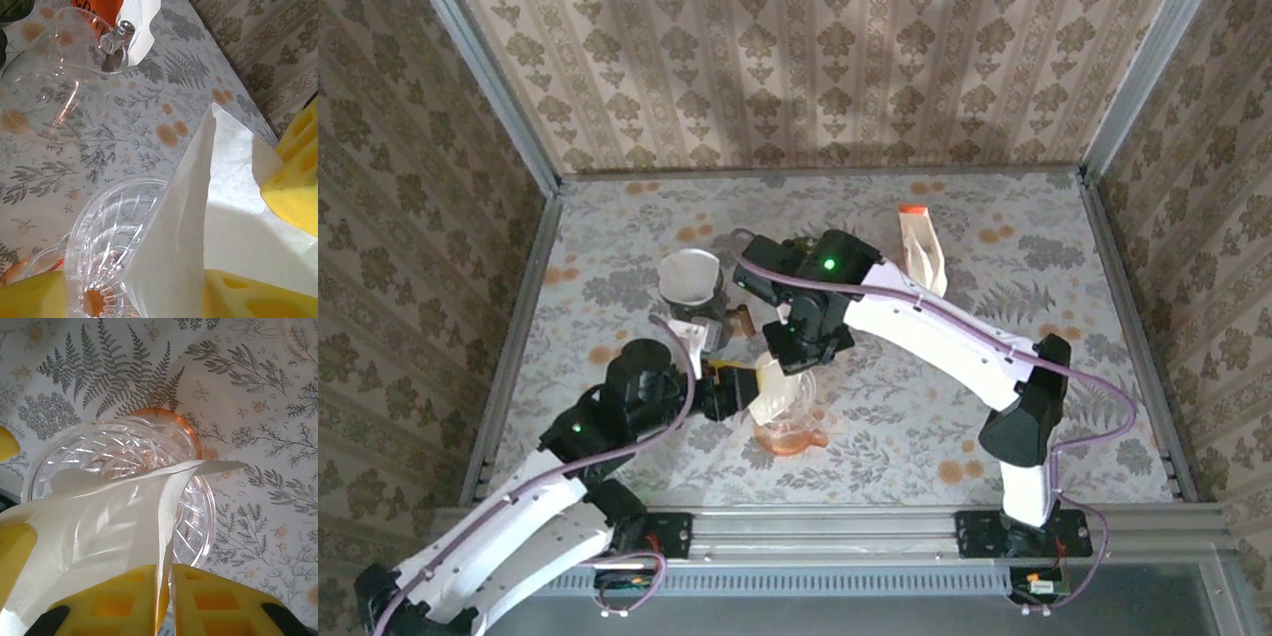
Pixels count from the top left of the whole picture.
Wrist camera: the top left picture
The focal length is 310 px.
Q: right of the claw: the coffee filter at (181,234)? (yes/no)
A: Yes.
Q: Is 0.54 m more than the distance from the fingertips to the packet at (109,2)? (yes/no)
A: Yes.
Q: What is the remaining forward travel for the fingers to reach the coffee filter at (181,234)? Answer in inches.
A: 0.3
